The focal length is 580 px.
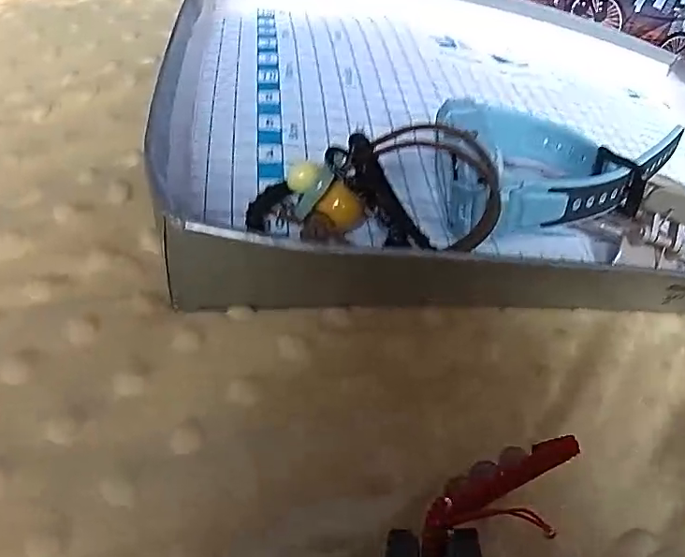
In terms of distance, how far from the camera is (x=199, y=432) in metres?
0.13

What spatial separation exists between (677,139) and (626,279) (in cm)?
7.6

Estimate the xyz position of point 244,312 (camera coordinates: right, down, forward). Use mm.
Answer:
(-28, 9, 166)

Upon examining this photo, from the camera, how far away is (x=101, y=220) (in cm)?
17.4

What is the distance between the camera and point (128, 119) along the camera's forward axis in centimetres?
21.3

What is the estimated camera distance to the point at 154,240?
176 mm

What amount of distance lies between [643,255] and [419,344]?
4.26 inches

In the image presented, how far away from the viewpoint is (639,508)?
0.15m

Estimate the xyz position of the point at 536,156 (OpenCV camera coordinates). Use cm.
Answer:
(6.8, -4.6, 19.8)

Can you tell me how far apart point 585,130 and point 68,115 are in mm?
260

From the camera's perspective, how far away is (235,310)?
16.5 cm

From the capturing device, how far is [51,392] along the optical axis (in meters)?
0.13

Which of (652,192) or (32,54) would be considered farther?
(32,54)

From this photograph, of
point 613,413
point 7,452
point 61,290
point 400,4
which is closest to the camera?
point 7,452

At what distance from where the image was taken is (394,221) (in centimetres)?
19.6

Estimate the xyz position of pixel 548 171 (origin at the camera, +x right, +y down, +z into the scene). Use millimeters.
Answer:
(72, -40, 196)

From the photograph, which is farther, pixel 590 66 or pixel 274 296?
pixel 590 66

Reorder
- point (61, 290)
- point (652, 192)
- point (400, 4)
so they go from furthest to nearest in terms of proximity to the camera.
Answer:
point (400, 4)
point (652, 192)
point (61, 290)

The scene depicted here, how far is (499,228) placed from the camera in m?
0.19

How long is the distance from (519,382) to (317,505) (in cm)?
7.8

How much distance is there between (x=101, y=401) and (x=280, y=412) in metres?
0.05

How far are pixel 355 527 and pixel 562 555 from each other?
0.06m
